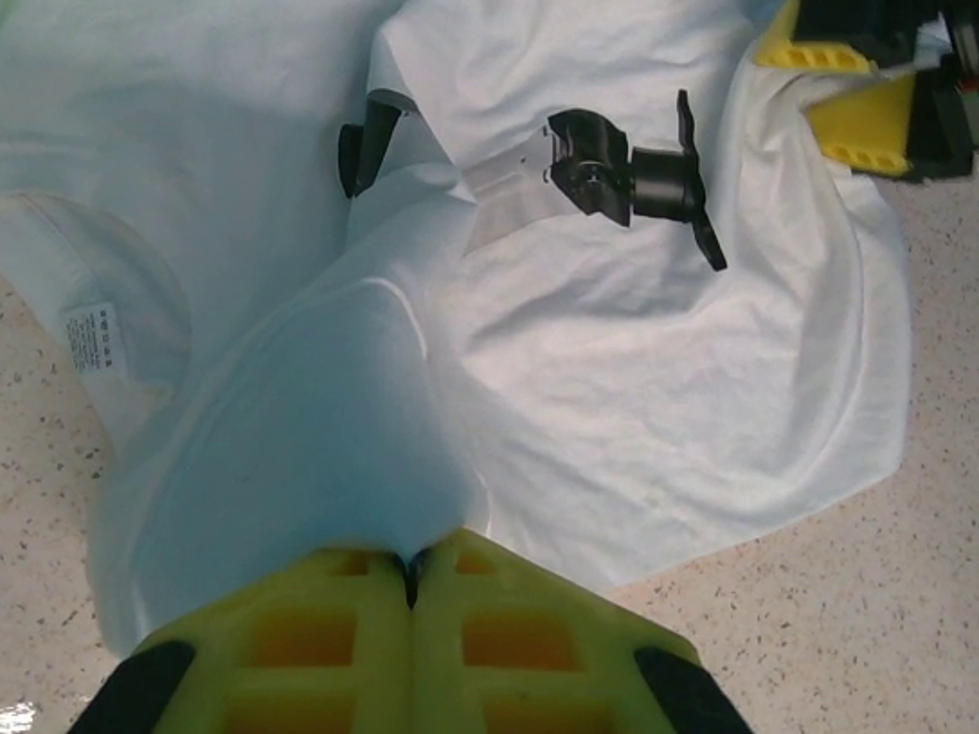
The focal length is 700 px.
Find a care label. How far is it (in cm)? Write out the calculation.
Location: (92, 326)
Edge pixels: (86, 306), (100, 371)
Apparent size = sqrt((100 - 86)^2 + (371 - 306)^2) = 66 px
Actual size: about 2.8 cm
Depth = focal length * actual size / apparent size = 700 * 2.8 / 66 = 29.7 cm
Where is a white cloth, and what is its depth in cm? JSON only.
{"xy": [229, 38], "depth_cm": 32.4}
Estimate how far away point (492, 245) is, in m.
0.343
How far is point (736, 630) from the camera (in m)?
0.352
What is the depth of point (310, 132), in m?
0.328
